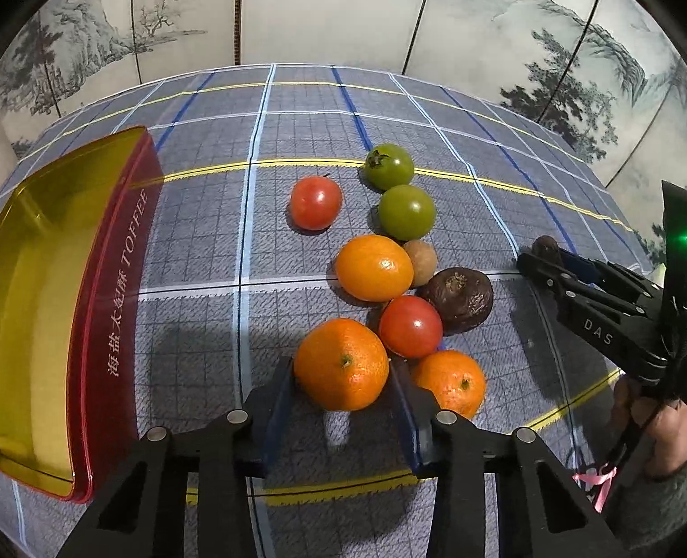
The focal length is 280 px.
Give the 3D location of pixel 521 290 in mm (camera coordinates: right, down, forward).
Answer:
(134, 7, 176)

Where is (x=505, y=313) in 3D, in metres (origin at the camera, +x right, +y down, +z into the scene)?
(0.110, 0.022, 0.163)

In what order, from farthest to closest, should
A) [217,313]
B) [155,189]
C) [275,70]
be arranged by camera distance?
[275,70] → [155,189] → [217,313]

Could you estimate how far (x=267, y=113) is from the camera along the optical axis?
25.3cm

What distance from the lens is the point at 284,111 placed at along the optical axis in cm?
25.8

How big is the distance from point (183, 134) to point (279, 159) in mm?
122

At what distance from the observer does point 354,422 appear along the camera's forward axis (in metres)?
0.116

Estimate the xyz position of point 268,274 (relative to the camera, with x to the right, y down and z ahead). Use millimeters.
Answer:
(-42, -3, 151)

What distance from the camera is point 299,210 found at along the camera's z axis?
154mm

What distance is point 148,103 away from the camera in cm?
26.5

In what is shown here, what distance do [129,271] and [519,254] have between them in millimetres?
266

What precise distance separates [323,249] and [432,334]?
0.269 ft

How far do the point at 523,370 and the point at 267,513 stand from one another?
167mm

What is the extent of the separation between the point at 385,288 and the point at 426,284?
0.111 feet

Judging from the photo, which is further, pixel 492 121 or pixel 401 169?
pixel 492 121

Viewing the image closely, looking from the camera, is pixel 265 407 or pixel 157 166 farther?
pixel 157 166

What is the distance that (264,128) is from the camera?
0.233m

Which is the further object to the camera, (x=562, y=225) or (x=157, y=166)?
(x=562, y=225)

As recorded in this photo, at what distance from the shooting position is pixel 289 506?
90 millimetres

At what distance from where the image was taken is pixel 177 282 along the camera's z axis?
139mm

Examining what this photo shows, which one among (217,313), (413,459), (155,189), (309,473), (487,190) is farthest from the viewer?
(487,190)

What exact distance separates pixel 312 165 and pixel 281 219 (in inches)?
2.55

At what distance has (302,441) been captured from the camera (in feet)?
0.355
